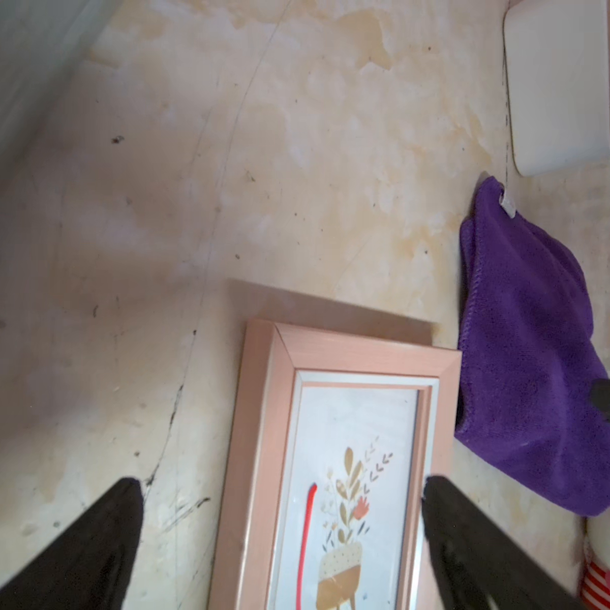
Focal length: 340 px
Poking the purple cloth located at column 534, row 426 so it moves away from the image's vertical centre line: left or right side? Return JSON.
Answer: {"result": "left"}
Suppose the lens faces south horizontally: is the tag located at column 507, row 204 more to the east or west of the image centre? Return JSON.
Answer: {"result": "west"}
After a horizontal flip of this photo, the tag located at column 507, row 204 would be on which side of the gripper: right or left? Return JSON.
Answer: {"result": "left"}
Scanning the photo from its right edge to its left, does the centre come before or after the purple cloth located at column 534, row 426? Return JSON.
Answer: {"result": "after"}
